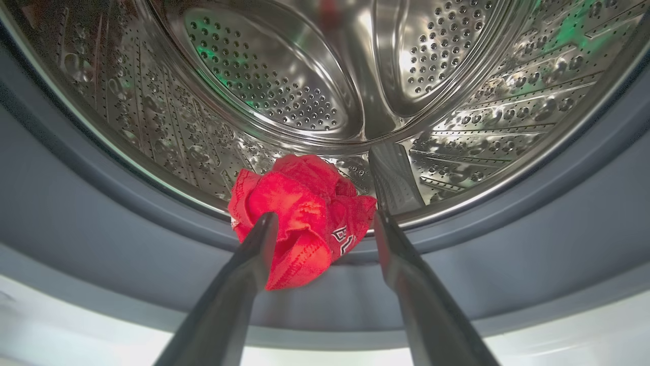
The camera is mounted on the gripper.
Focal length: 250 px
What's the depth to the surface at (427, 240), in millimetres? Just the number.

155

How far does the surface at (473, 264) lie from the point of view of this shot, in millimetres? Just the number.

133

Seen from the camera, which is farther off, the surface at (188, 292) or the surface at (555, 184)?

surface at (188, 292)

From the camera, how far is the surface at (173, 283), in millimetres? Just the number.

150

